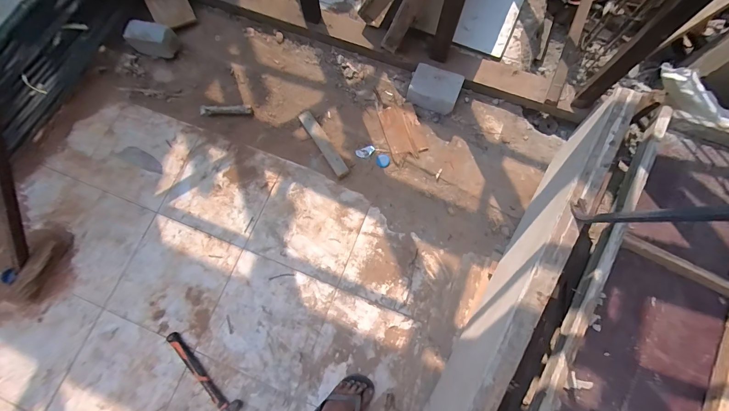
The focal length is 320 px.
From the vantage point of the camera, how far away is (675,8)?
822 mm

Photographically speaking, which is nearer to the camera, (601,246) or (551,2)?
(601,246)

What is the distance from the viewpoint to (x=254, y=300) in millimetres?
1212

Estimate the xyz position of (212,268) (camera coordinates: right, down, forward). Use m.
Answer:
(-0.585, 0.244, 1.239)

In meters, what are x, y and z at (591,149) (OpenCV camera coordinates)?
(0.567, -0.140, 0.804)

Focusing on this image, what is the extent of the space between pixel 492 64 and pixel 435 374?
3.969ft

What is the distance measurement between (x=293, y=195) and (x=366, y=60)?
68.2cm

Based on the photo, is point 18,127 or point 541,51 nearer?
point 18,127

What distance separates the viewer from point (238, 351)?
3.776 feet

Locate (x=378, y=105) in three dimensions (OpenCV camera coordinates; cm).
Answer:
(6.0, -41.5, 133.4)

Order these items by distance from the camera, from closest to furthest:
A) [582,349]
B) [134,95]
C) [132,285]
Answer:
[582,349] < [132,285] < [134,95]

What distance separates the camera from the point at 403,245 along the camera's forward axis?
4.075 ft

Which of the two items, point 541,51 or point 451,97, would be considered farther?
point 541,51

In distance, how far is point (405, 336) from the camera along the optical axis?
1.16 m

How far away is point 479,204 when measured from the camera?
125.5cm

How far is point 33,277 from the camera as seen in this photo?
3.639 feet

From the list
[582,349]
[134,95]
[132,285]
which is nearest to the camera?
[582,349]

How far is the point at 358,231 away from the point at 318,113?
0.53 metres

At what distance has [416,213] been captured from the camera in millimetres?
1269

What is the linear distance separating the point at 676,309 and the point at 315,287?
3.775 ft

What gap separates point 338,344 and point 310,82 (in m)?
1.05

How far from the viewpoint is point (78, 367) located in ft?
3.63

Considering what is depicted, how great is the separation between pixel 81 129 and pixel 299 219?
3.169 feet
